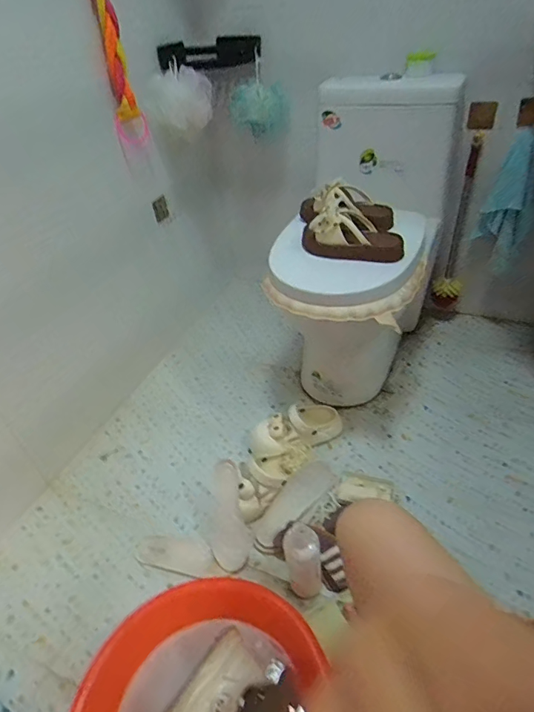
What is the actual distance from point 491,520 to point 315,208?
79.9cm

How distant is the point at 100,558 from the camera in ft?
3.022

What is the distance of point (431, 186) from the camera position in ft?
3.924

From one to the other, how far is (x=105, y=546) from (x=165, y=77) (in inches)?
45.36

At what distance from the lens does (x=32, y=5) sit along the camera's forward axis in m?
0.945

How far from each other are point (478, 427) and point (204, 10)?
1.383m

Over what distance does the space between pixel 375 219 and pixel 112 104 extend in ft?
2.283

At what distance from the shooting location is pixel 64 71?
3.353 feet

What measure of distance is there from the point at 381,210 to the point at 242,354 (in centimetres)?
61.8

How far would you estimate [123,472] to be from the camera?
42.21 inches

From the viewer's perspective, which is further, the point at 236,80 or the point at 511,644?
the point at 236,80

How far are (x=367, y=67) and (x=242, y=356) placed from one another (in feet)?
2.878

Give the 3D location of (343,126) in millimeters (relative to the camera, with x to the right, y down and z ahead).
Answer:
(196, -585, 1110)

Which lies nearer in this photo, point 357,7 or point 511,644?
point 511,644

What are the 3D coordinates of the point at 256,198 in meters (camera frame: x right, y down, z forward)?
(-0.035, -0.506, 1.397)

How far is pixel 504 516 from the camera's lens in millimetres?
913

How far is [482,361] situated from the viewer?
4.119ft

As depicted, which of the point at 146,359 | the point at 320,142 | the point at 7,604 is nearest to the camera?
the point at 7,604

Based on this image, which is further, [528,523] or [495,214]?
[495,214]

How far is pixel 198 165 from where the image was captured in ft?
4.343

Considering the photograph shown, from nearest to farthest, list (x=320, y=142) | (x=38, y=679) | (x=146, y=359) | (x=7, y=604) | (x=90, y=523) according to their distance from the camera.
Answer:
(x=38, y=679) < (x=7, y=604) < (x=90, y=523) < (x=320, y=142) < (x=146, y=359)

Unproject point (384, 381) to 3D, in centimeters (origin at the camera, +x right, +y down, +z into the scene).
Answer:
(32.7, 7.1, 120.9)

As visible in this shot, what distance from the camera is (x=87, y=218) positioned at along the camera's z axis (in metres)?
1.230
